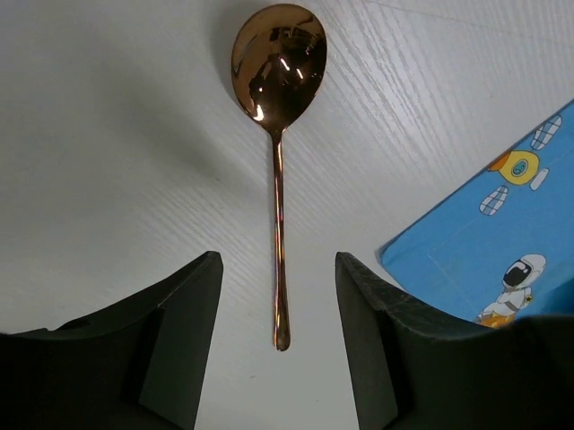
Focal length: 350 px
Query: Find the placemat and give the pixel.
Result: <502, 233>
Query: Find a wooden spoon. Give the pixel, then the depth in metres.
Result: I can't answer that: there isn't a wooden spoon in the photo.
Query: Does this frame include the spoon?
Result: yep
